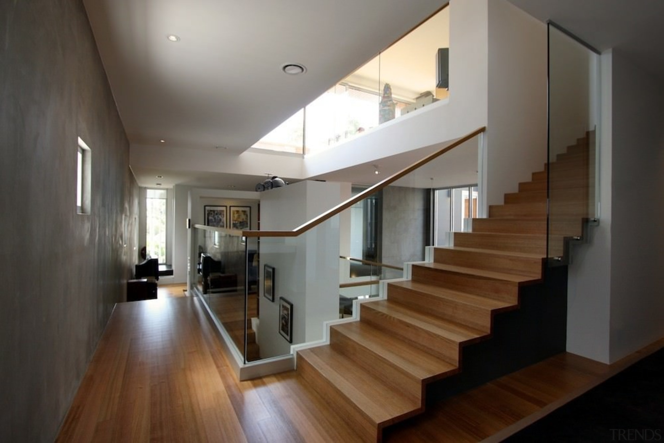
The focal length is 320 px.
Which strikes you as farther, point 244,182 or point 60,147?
point 244,182

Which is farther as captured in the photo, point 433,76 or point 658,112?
point 433,76

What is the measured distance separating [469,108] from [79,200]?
13.8 ft

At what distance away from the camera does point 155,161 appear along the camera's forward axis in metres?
6.69

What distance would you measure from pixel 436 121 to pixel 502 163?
104cm

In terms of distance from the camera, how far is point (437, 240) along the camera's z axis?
4113 mm

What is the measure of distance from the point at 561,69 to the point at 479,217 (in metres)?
1.72

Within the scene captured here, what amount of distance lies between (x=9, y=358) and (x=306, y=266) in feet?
7.77

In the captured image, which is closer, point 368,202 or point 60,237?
point 60,237

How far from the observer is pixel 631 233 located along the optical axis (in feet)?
10.9

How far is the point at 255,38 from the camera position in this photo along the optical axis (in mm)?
2711

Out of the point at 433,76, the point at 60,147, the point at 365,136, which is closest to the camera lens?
the point at 60,147

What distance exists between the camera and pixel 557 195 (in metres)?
2.97

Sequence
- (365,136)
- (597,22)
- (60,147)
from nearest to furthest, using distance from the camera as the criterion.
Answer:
1. (60,147)
2. (597,22)
3. (365,136)

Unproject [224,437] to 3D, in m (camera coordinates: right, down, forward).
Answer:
(-0.68, 1.36, 2.01)

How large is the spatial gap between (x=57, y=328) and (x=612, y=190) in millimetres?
4640

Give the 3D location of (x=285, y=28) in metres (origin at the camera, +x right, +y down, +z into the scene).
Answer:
(-0.37, -1.56, 2.58)

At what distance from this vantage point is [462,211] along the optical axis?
21.7 ft

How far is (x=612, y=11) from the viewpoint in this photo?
2.46 metres

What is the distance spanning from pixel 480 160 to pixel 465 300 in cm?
196

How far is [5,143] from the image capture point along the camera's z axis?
4.00 feet

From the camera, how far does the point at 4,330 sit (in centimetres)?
123

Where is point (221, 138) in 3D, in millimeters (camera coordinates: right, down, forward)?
(-2068, -1550, 5973)
